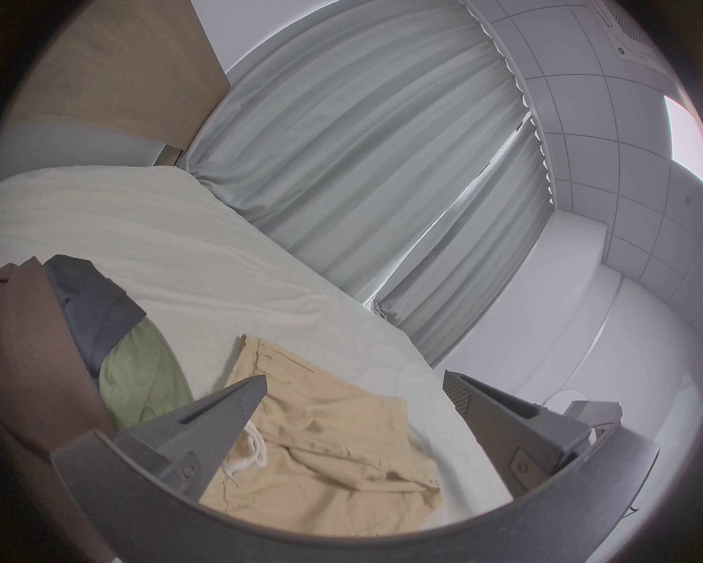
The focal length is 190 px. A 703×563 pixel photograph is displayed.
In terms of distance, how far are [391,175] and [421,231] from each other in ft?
1.43

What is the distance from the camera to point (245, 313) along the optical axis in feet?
1.18

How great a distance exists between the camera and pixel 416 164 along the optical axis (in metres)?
1.02

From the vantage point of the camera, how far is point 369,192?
1.03 meters

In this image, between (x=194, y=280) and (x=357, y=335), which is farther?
(x=357, y=335)

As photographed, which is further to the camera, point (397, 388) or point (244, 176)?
point (244, 176)

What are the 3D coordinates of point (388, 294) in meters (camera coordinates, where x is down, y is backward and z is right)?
(0.093, -1.426, 0.282)

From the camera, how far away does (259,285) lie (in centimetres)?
49.6

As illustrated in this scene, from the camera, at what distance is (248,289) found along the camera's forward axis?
438 mm

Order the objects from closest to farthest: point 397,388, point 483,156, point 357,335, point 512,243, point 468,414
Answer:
point 468,414
point 397,388
point 357,335
point 483,156
point 512,243

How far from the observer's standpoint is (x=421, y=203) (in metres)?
1.15

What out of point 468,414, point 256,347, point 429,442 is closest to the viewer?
point 468,414

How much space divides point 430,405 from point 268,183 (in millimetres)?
1258

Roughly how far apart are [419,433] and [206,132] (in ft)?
4.75

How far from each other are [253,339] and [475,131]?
1772mm

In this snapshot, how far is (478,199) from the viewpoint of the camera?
124.6cm

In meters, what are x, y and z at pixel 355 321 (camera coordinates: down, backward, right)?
(0.190, -0.898, 0.020)

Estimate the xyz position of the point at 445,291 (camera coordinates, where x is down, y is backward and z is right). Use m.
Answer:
(0.086, -1.575, 0.833)

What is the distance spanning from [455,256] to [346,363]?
4.265 ft

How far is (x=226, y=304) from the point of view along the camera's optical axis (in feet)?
1.09

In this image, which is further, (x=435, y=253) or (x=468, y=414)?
(x=435, y=253)

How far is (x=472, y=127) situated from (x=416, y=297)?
55.22 inches

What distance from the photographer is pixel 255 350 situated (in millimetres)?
287
